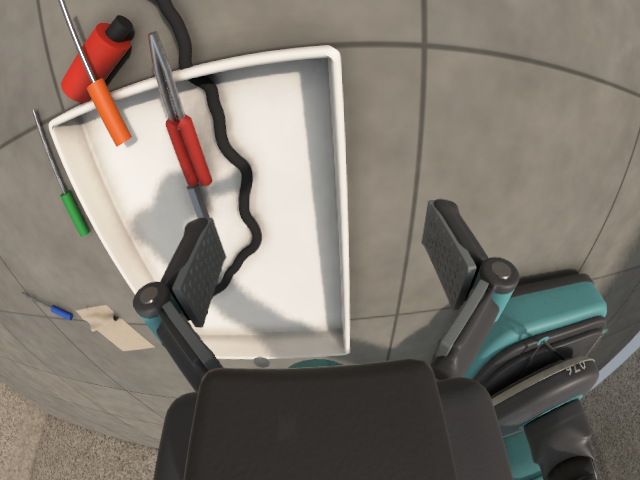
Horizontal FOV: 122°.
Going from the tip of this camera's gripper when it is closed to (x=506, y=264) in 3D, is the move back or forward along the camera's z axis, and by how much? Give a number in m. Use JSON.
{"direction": "back", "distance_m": 0.046}

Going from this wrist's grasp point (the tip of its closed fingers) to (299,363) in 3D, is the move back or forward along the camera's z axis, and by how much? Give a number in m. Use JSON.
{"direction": "back", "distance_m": 0.097}

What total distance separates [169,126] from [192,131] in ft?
0.091

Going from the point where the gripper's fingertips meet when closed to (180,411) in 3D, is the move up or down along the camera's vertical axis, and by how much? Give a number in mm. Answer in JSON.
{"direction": "down", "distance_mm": 40}

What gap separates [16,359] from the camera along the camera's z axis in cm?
98.3

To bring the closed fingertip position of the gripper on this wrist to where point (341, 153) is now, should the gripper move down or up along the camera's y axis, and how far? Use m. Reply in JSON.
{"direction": "up", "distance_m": 0.089}

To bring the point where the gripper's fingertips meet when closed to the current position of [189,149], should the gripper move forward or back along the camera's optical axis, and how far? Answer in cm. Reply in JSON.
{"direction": "forward", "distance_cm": 18.7}

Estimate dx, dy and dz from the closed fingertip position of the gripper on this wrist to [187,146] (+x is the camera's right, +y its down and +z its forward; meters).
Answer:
(-0.157, -0.105, 0.183)

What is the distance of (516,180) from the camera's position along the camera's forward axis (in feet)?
1.368

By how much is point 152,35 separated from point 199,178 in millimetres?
204

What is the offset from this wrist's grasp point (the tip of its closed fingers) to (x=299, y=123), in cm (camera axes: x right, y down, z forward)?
(-2.6, -13.9, 21.7)

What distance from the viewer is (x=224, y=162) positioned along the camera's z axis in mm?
382

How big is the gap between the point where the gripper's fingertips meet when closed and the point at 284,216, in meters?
0.312

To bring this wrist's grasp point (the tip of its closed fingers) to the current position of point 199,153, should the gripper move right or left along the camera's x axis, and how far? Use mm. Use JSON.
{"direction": "left", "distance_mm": 148}

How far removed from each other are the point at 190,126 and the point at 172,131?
0.023 metres

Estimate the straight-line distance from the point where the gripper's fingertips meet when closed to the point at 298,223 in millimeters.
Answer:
317

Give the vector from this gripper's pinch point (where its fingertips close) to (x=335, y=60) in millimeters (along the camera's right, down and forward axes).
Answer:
(14, -167, 116)

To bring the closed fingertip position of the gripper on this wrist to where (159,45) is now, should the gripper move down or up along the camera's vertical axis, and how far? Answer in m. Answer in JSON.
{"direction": "up", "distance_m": 0.173}

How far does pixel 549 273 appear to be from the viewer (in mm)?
573

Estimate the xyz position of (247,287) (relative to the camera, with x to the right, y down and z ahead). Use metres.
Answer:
(-0.134, 0.088, 0.540)
